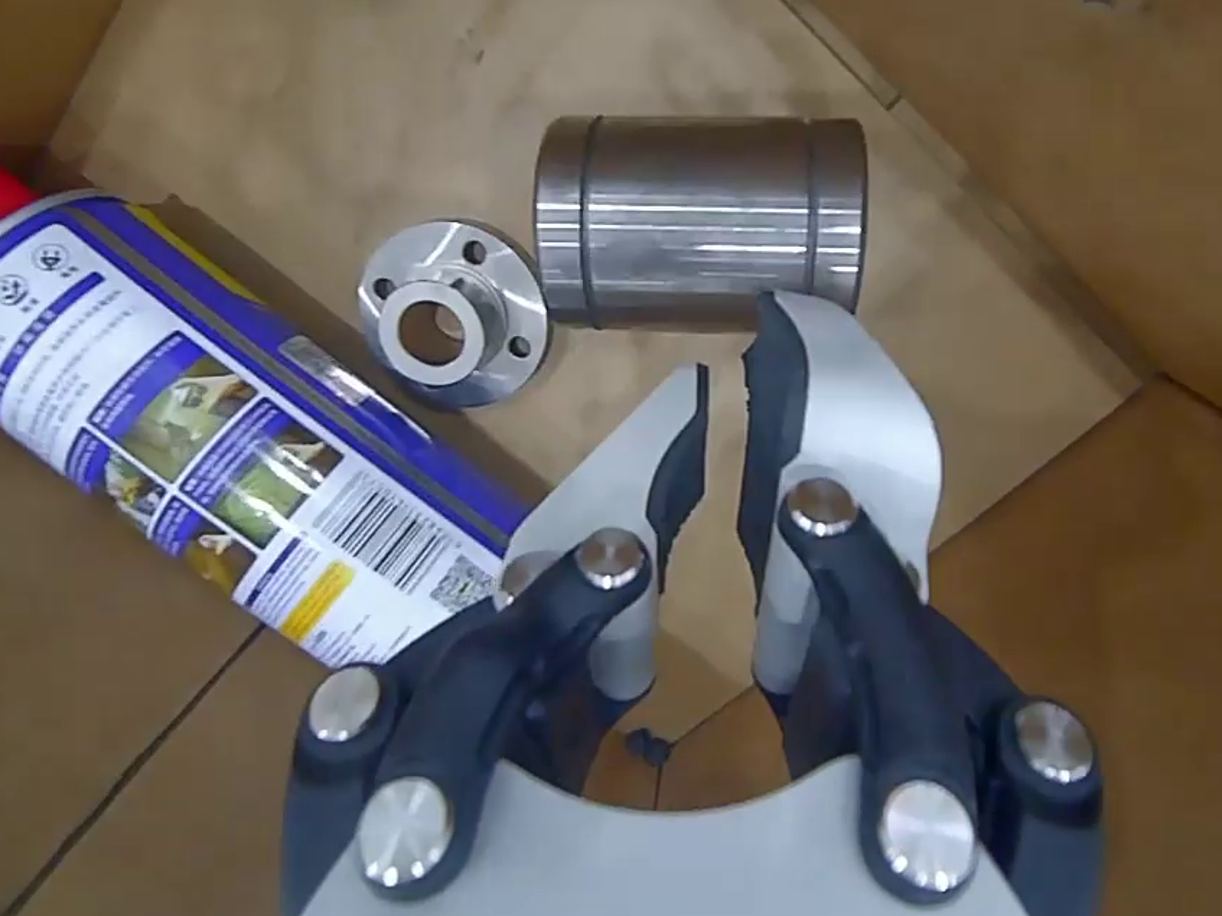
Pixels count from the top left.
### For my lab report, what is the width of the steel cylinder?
4.4 centimetres

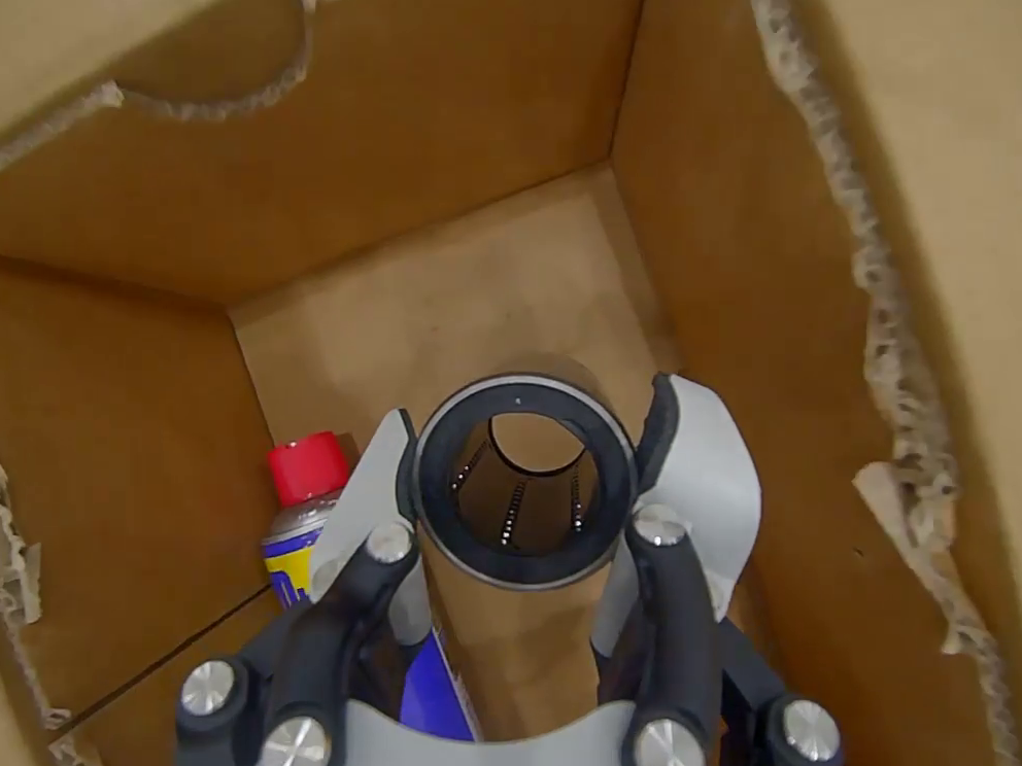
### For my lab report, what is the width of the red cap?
3.2 centimetres

